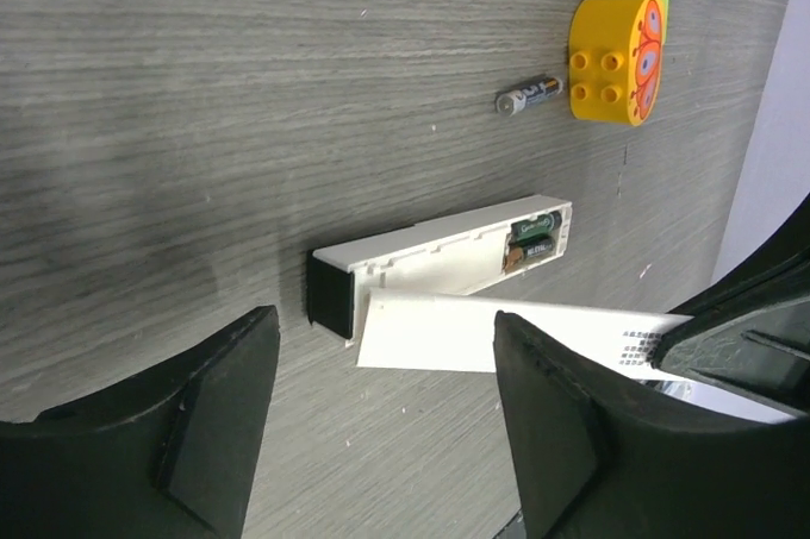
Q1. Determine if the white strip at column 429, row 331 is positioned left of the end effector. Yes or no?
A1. no

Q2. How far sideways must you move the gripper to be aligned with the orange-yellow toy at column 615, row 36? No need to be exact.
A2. 4 inches right

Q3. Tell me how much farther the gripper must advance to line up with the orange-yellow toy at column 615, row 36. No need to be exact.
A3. 6 inches

